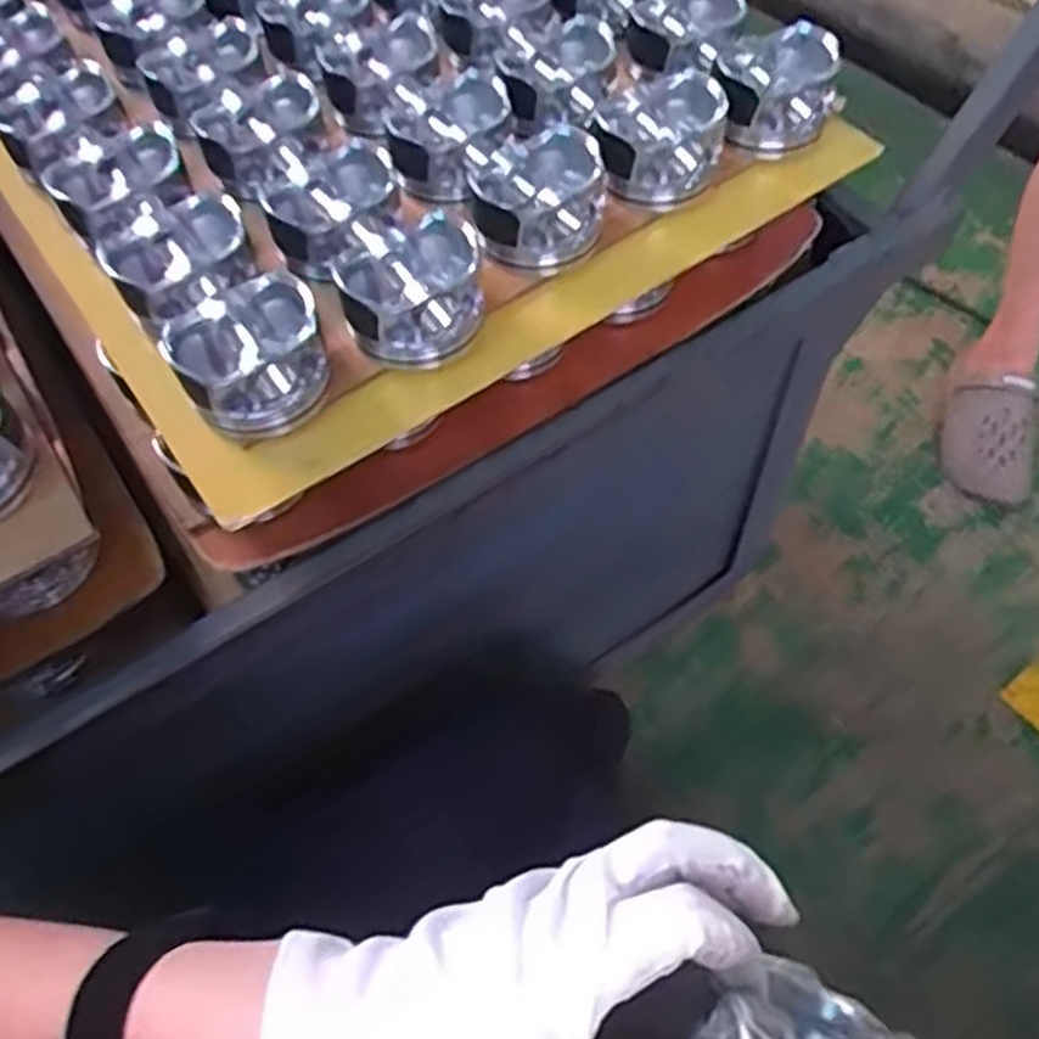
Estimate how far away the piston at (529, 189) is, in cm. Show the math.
Endpoints: (545, 127), (544, 275)
Real size ≈ 9.3 cm
Apparent size = √((545 − 544)² + (275 − 127)²) = 148 px
Focal length ≈ 910 px
Depth = focal length × real size / apparent size = 910 × 9.3 / 148 = 57.2 cm
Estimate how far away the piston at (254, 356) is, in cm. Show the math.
Endpoints: (168, 365), (312, 293)
Real size ≈ 9.1 cm
Apparent size = √((312 − 168)² + (365 − 293)²) = 161 px
Depth = focal length × real size / apparent size = 910 × 9.1 / 161 = 51.4 cm
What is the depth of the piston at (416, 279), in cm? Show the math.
Endpoints: (428, 213), (427, 369)
Real size ≈ 9.1 cm
Apparent size = √((428 − 427)² + (369 − 213)²) = 156 px
Depth = focal length × real size / apparent size = 910 × 9.1 / 156 = 53.1 cm
